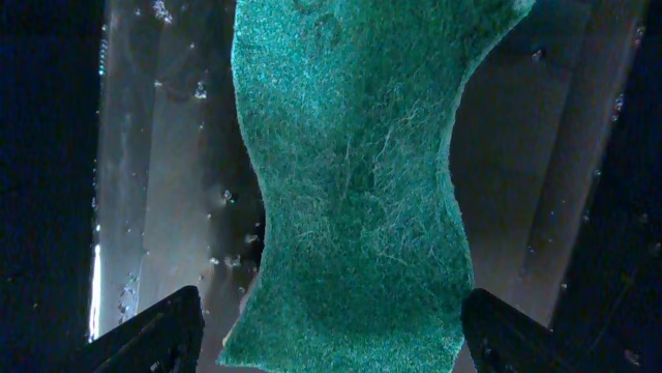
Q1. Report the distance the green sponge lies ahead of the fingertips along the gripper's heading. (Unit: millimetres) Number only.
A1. 13

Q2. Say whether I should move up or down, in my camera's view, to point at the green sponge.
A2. up

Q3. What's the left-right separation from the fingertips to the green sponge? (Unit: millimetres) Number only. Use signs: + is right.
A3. 6

